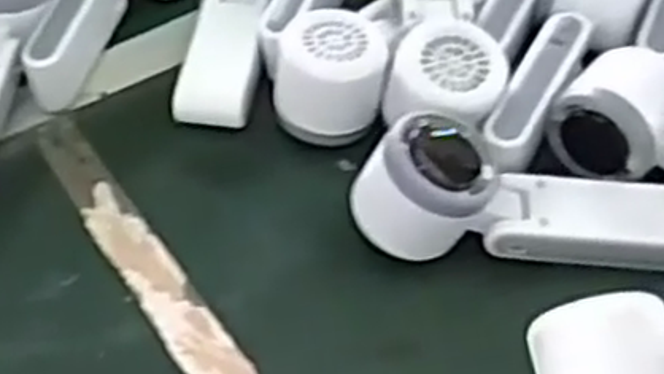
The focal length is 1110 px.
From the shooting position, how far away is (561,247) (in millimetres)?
556

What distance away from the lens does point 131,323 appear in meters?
0.540

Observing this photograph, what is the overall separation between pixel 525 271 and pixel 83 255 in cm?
22.4

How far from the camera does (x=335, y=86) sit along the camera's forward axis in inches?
23.06

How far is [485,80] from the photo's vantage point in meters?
0.578

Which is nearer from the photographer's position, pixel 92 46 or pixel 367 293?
pixel 367 293

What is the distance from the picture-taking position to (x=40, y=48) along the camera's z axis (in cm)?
60.4

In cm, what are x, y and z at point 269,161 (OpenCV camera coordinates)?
(-3.5, -1.4, 61.2)

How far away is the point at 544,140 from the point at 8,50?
298 millimetres

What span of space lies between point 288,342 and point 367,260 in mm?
60

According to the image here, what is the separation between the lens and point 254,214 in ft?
1.926

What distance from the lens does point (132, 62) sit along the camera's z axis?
2.146ft

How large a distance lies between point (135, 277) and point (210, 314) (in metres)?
0.044

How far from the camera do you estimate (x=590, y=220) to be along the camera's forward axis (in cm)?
55.5

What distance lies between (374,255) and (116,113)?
0.175 meters

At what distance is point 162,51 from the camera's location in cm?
65.9

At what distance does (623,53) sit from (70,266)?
31.2cm

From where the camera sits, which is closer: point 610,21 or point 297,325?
point 297,325

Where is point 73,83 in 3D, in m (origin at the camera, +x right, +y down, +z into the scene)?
(-0.150, -0.060, 0.633)

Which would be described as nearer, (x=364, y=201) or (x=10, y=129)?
(x=364, y=201)

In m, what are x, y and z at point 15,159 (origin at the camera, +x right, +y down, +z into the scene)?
(-0.175, -0.015, 0.600)
